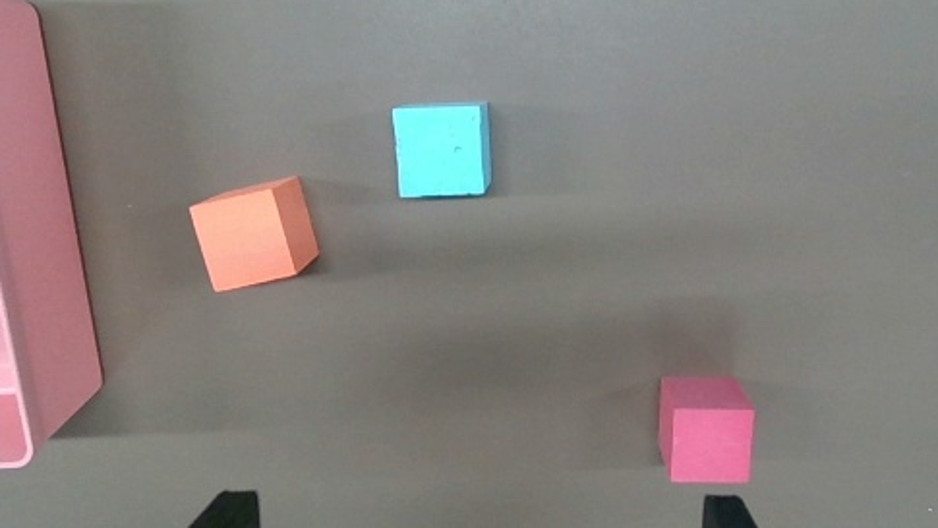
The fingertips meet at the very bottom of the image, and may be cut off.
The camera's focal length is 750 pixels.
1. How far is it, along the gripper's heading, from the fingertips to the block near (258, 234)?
349 millimeters
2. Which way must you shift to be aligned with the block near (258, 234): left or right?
Left
